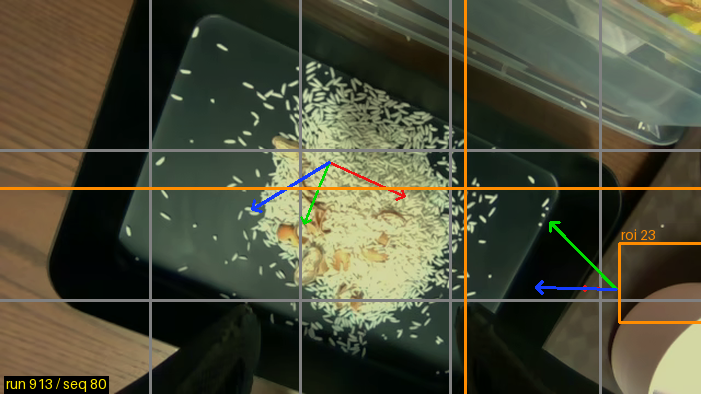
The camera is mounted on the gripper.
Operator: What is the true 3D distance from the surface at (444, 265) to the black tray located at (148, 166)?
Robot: The distance is about 19.5 cm.
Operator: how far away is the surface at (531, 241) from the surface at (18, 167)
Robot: About 32.6 cm.
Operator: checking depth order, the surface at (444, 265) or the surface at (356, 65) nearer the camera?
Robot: It's the surface at (356, 65).
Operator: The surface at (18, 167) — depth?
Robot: Around 21.4 cm.
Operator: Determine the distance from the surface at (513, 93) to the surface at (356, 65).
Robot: About 9.9 cm.
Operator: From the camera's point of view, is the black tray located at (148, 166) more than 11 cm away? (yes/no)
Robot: Yes
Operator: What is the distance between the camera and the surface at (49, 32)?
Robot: Approximately 20.2 cm.
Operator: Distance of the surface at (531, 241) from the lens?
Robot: I'd say 23.4 cm.
